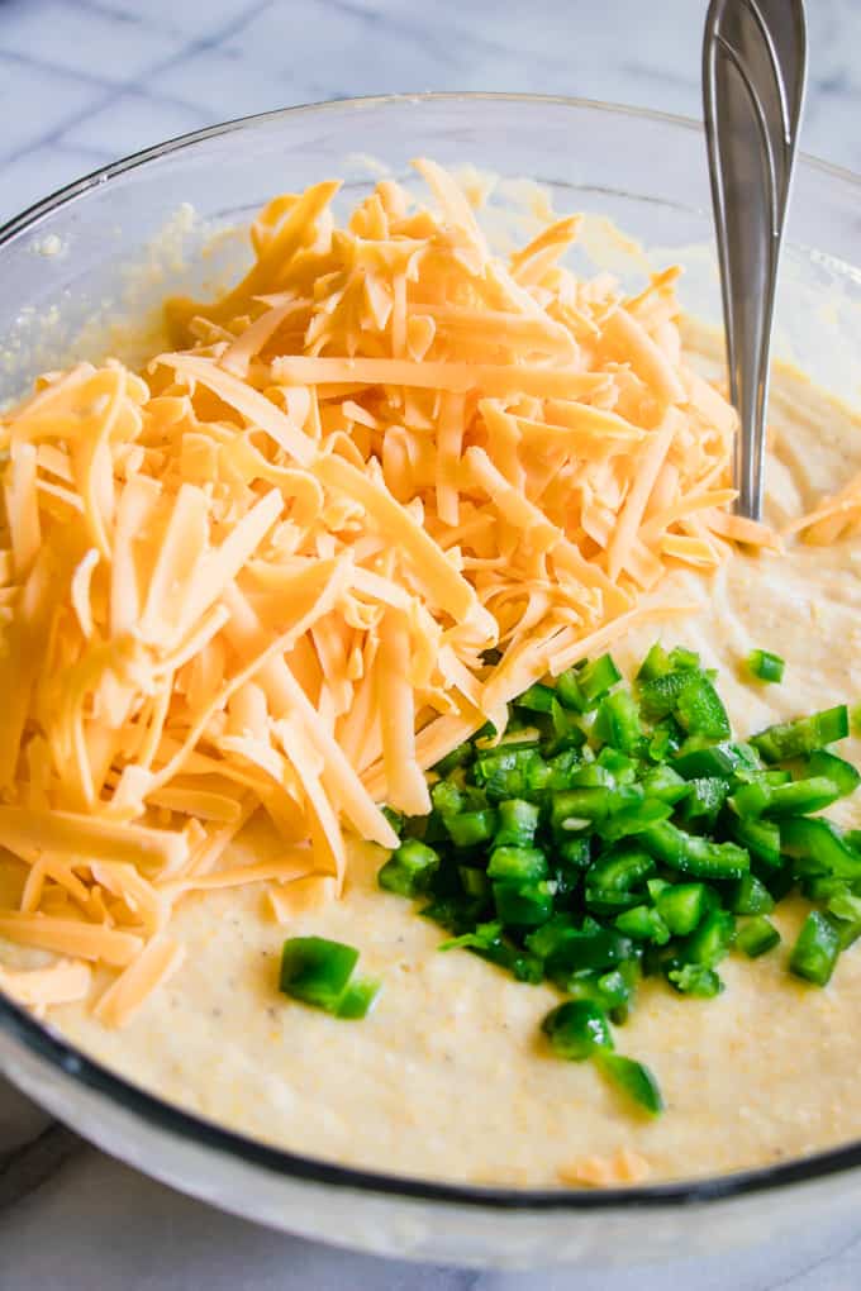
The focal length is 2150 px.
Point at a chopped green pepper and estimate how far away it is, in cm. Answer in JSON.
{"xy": [803, 734], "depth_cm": 37.8}
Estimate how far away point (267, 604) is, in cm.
34.8
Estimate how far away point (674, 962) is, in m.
0.343
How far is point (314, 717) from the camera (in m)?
0.348
